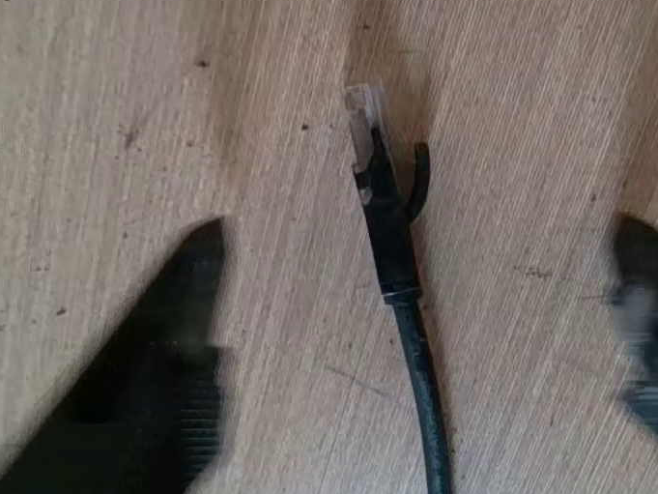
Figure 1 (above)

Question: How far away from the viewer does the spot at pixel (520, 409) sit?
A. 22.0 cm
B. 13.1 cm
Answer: B.

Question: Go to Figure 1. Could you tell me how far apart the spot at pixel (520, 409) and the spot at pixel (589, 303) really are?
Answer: 2.7 cm

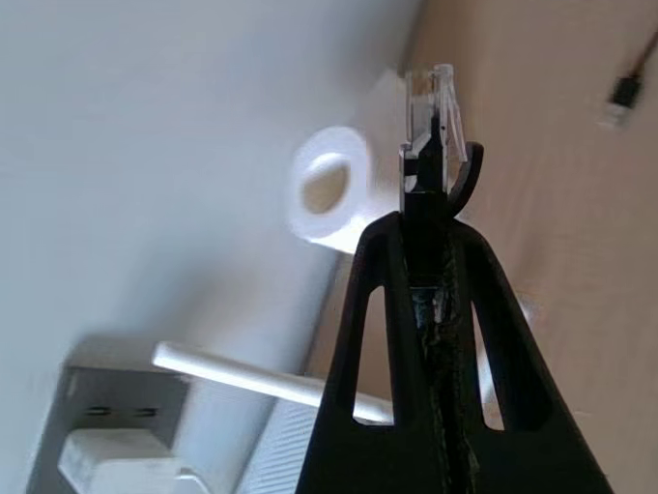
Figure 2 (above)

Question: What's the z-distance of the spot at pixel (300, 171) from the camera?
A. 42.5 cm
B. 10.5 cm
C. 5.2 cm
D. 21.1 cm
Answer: A.

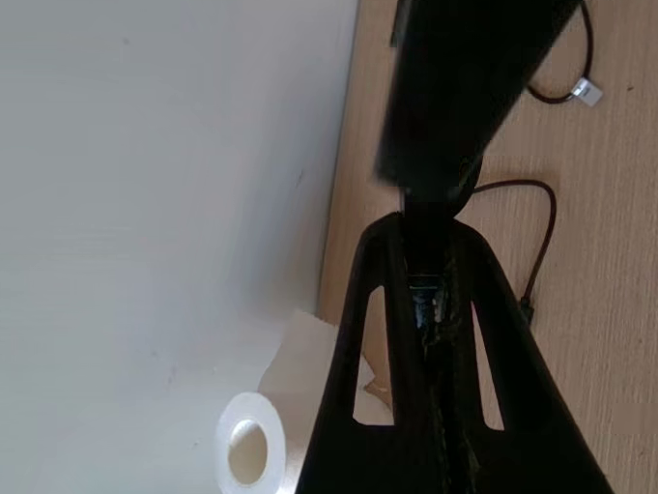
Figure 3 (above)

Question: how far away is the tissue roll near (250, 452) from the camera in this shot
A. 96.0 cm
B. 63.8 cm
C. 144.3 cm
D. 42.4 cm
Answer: D.

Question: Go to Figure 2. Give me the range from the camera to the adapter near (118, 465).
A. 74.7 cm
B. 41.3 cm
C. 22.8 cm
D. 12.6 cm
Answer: B.

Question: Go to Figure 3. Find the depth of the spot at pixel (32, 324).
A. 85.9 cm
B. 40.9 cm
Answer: B.

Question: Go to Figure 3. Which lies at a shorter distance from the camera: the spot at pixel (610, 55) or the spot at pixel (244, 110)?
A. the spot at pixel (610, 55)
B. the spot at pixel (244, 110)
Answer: A.

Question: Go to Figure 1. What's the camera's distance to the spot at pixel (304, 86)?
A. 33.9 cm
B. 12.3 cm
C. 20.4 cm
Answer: B.

